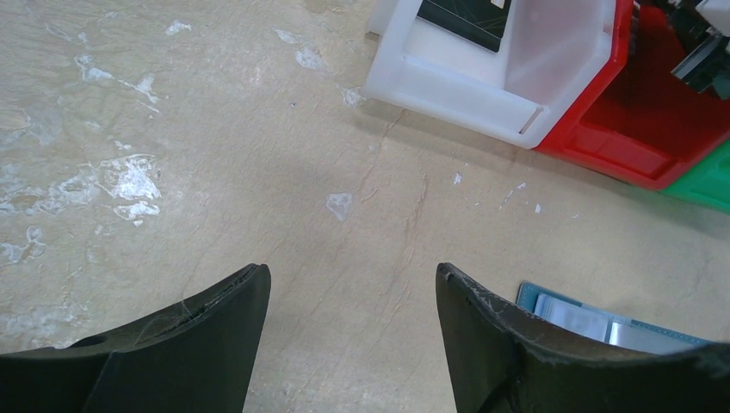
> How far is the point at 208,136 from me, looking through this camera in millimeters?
Maybe 204 mm.
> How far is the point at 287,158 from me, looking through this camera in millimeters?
Maybe 217 mm.
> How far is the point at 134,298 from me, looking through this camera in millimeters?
Maybe 188 mm.
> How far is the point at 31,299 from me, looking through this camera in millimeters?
Maybe 175 mm.
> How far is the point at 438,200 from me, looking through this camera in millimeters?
Maybe 248 mm.
